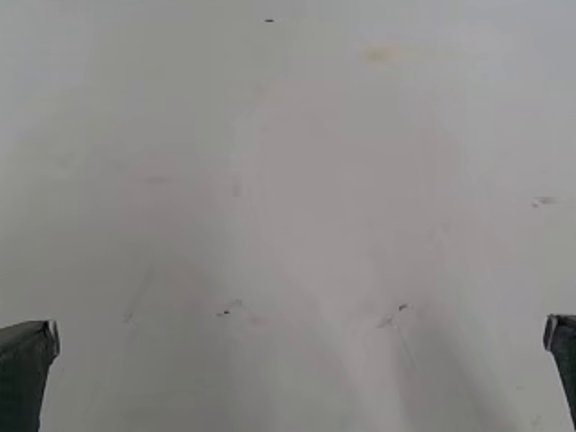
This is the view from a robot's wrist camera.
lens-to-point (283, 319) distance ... 0.153 m.
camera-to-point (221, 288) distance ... 0.158 m.
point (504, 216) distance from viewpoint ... 0.192 m.
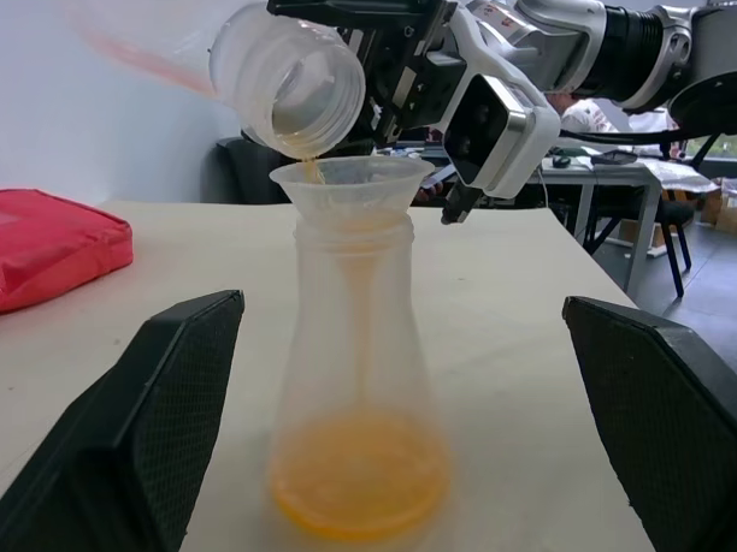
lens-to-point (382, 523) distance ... 0.201 m.
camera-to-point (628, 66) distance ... 0.291 m.
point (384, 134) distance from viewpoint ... 0.236 m.
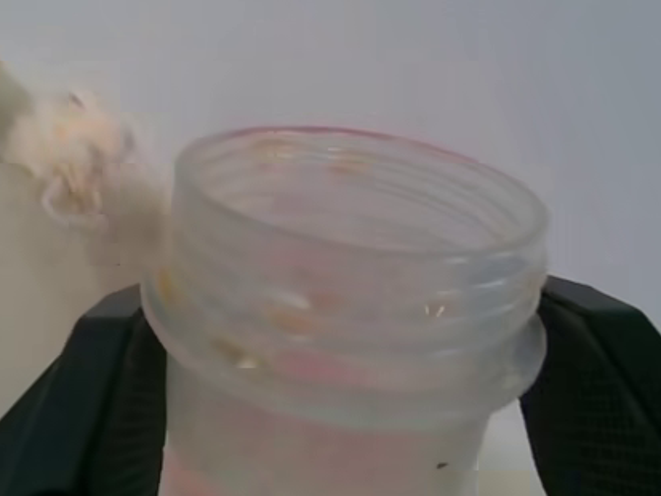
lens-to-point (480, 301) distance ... 0.080 m.
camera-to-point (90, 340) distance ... 0.071 m.
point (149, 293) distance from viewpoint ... 0.081 m.
